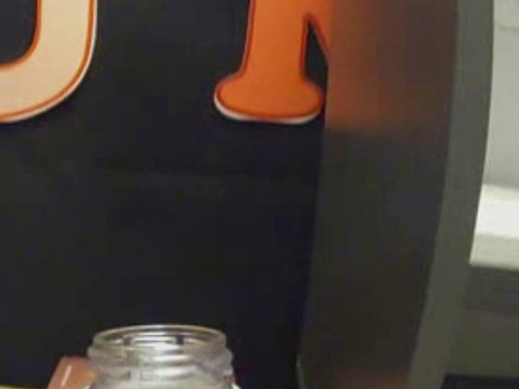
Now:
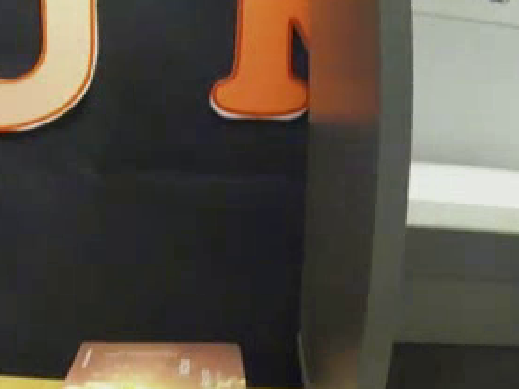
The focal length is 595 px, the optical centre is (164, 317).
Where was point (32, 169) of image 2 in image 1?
[17, 164]
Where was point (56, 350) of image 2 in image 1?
[33, 362]
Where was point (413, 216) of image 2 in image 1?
[477, 245]
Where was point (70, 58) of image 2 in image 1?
[65, 46]
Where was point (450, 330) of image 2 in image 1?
[462, 359]
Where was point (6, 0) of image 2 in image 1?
out of view
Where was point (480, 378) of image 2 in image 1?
out of view
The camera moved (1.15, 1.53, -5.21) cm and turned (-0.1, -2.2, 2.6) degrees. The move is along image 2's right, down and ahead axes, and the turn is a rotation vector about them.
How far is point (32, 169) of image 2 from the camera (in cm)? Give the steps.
Same point in image 1: (17, 164)
Lens distortion: too large to triangulate
Depth ≈ 73.9 cm
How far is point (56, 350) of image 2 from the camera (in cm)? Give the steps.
Same point in image 1: (33, 362)
Lens distortion: too large to triangulate
Depth ≈ 85.4 cm
